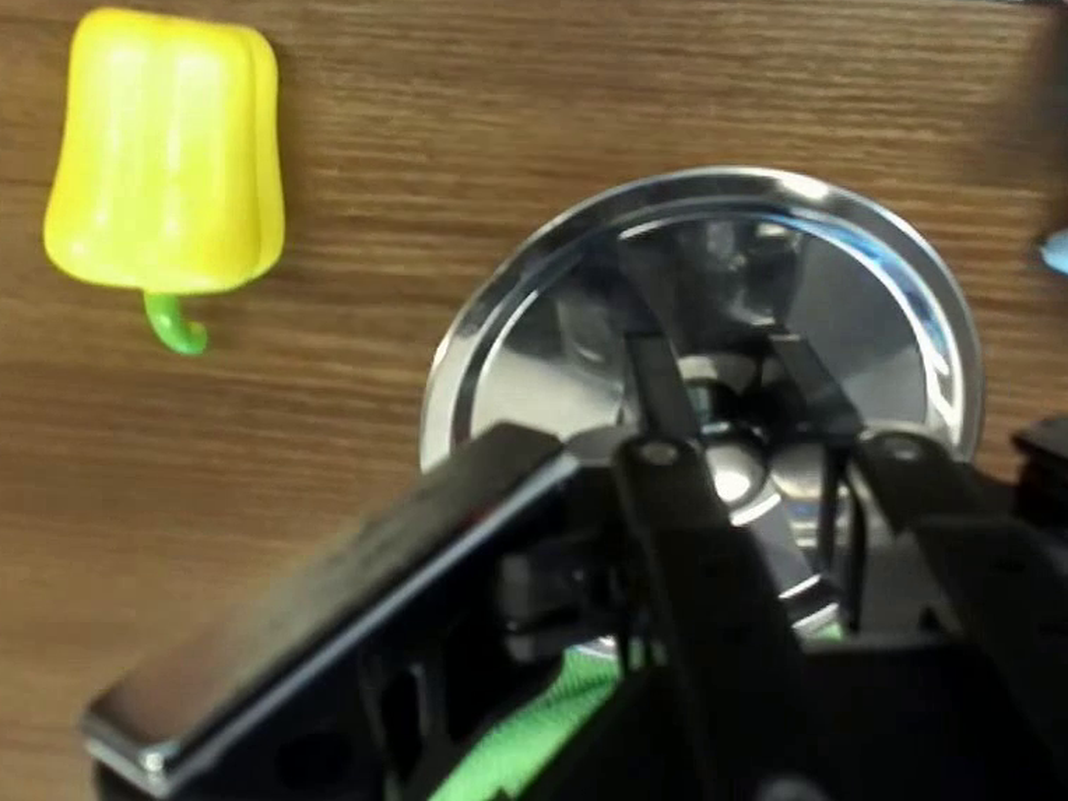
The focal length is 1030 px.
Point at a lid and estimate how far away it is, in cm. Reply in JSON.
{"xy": [756, 253], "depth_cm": 18.9}
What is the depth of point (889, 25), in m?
0.248
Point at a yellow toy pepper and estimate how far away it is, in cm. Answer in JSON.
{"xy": [165, 218], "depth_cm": 22.9}
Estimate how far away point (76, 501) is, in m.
0.286
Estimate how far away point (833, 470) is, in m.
0.138
